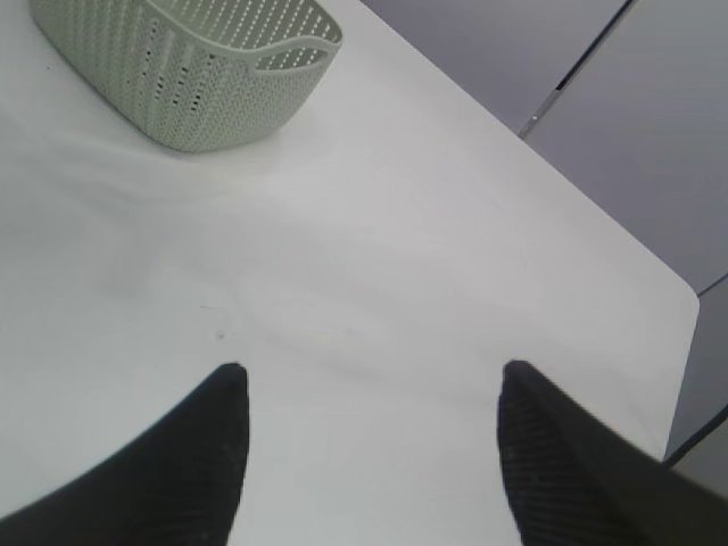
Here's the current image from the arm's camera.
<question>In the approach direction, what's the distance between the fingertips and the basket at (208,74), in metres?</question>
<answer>0.237m.</answer>
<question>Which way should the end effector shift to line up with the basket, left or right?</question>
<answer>Left.</answer>
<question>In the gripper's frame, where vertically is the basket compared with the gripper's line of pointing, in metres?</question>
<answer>Up: 0.053m.</answer>
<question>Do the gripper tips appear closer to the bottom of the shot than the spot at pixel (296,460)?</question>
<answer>No.</answer>
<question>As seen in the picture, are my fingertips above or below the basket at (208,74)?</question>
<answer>Below.</answer>
